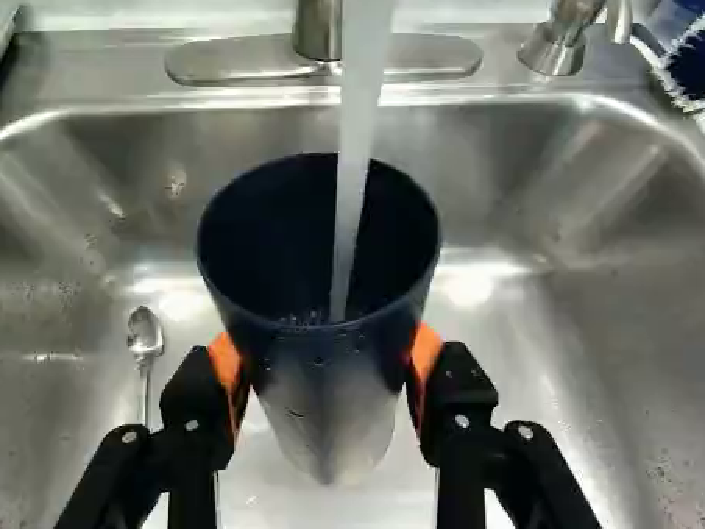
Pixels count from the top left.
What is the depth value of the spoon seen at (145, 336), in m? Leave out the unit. 0.371
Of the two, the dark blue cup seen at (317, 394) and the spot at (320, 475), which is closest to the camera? dark blue cup seen at (317, 394)
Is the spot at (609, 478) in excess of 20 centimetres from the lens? Yep.
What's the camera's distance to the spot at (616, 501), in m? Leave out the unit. 0.345
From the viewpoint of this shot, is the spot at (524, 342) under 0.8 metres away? Yep.
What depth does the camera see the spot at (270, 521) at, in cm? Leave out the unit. 33.6
